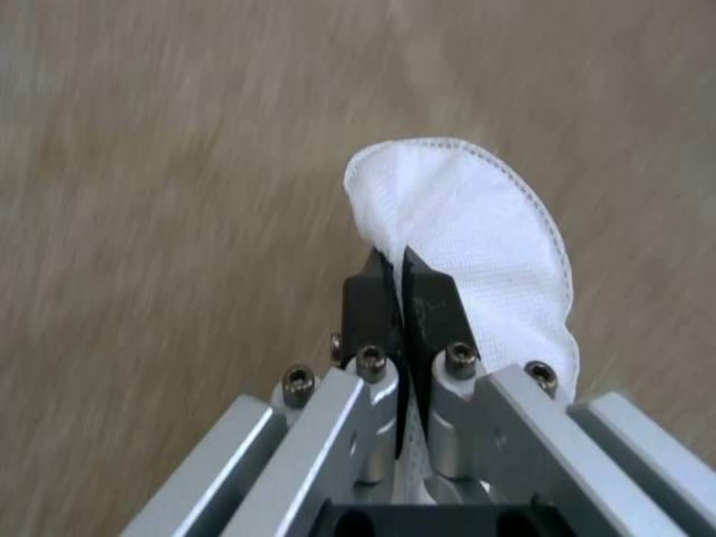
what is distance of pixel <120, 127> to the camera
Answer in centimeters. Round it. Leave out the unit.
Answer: 25
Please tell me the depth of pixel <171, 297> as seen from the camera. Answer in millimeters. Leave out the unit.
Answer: 191
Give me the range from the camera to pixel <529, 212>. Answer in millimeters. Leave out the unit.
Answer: 159
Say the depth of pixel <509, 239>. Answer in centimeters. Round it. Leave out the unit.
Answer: 15
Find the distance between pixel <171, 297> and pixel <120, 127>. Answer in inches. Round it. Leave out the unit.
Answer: 5
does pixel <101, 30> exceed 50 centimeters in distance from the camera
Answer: No.
